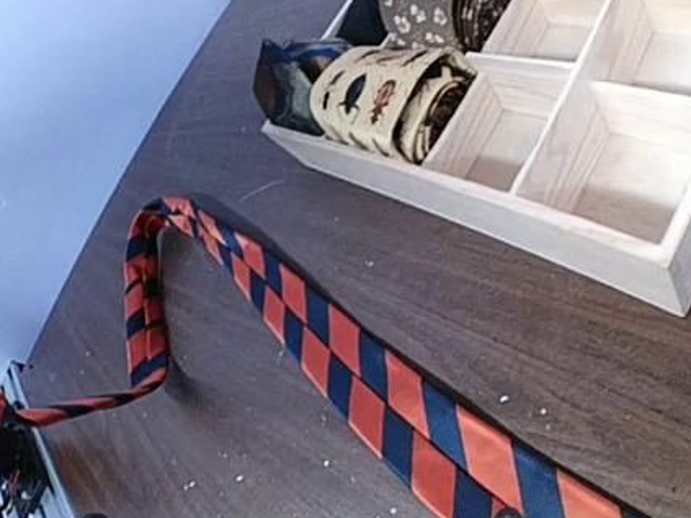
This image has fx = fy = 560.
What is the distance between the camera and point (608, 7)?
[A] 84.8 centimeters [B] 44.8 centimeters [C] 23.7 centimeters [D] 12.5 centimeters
C
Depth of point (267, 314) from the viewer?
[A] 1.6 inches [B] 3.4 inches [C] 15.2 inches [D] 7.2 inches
C
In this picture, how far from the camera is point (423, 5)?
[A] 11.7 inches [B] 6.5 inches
A
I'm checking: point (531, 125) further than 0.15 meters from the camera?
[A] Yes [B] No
A
